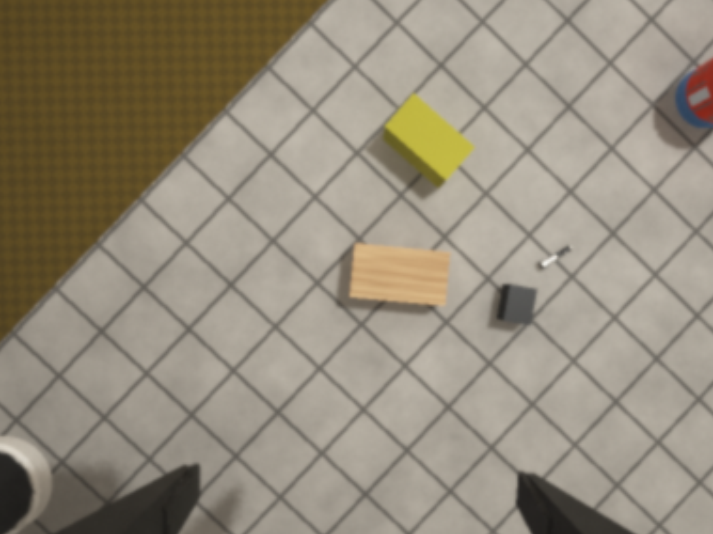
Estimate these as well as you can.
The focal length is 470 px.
- How far does the camera sit from the block at pixel <399, 273>?
[a] 29.4 centimeters [b] 42.2 centimeters
- b
- I'd like the distance from the camera to the point at <429, 72>.
[a] 82.2 centimeters [b] 45.9 centimeters
- b
- quick q: the bolt at pixel <552, 258> under 100 centimeters from the cam?
[a] No [b] Yes
- b
